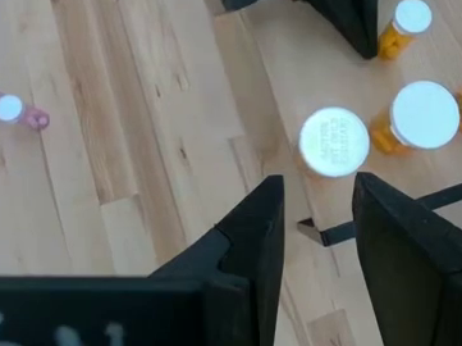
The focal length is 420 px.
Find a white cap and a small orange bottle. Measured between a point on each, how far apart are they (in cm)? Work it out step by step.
White cap: pixel (333, 142), depth ≈ 26.6 cm
Small orange bottle: pixel (410, 23), depth ≈ 29.3 cm
Offset in the image plane ≈ 10.1 cm
Depth offset = 29.3 − 26.6 = 2.7 cm
Distance = √(offset in the image plane² + depth offset²) = √(10.1² + 2.7²) = 10.5 cm
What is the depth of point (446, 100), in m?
0.274
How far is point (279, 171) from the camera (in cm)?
47.3
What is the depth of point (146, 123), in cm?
47.5
